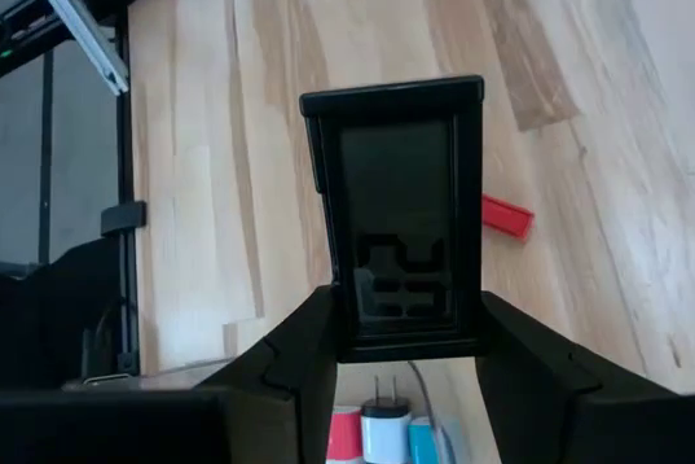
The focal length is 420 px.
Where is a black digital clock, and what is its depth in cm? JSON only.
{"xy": [394, 131], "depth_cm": 8.9}
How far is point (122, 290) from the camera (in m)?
0.41
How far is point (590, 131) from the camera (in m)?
0.27
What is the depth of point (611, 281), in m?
0.26
